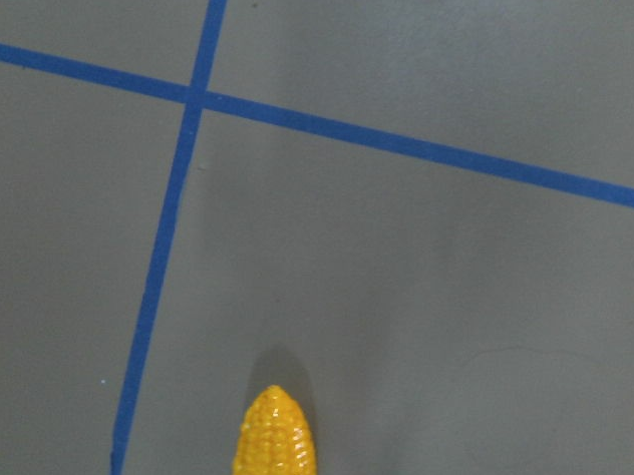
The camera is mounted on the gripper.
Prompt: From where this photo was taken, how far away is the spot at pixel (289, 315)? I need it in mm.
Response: 258 millimetres.

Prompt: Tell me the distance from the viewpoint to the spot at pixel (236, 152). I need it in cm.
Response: 26 centimetres.

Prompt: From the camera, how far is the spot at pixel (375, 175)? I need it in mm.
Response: 251 millimetres.

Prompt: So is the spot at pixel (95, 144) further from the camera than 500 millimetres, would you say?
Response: No.

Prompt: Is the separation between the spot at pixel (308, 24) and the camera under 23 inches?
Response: Yes.

